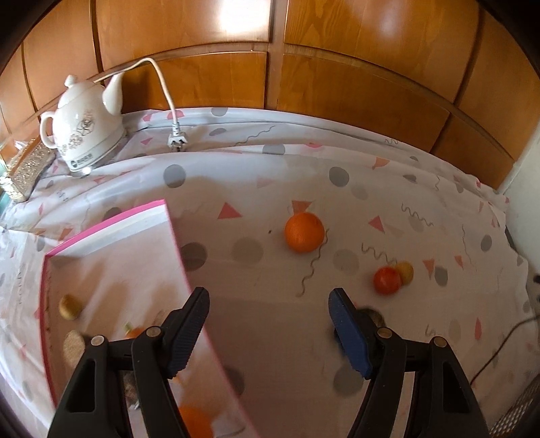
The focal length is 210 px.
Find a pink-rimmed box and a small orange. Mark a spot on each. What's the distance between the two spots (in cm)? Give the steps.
Pink-rimmed box: at (122, 267), depth ≈ 17.2 cm
Small orange: at (304, 230), depth ≈ 18.6 cm
Gap across the image ≈ 18.5 cm
Depth gap = 18.6 − 17.2 = 1.4 cm
Distance = √(gap across the image² + depth gap²) = √(18.5² + 1.4²) = 18.6 cm
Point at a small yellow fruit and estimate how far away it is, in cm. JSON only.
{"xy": [405, 270], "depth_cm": 18.2}
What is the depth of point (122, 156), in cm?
28.5
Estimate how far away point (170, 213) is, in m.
0.22
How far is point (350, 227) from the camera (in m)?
0.23
